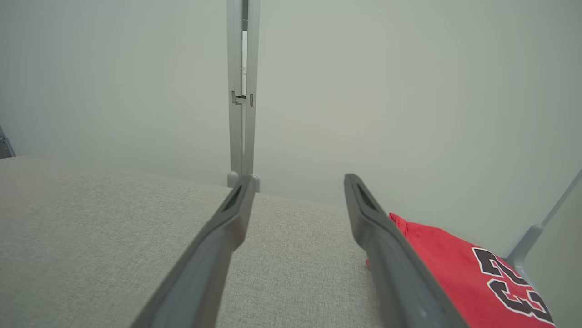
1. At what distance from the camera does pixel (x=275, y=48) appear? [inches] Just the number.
22.9
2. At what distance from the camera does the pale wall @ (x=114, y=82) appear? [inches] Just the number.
26.7
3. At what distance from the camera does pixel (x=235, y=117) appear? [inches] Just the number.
26.6
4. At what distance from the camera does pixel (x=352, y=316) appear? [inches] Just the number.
9.5
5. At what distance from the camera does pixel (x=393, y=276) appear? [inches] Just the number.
2.5
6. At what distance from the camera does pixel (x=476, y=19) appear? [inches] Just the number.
19.4
